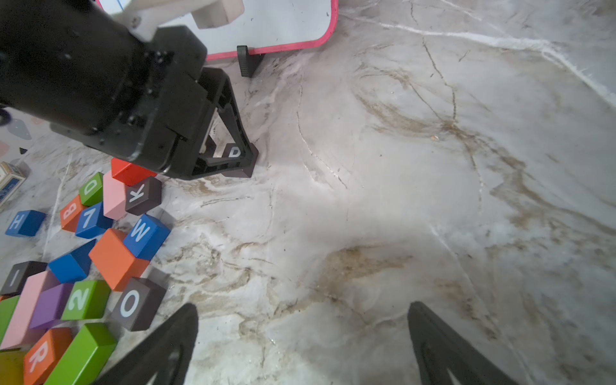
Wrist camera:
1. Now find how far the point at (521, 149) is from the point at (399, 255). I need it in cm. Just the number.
11
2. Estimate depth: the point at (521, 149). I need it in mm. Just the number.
147
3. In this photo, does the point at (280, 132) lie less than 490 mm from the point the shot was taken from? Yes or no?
yes
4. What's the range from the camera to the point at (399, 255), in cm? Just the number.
14
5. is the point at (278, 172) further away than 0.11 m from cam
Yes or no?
yes
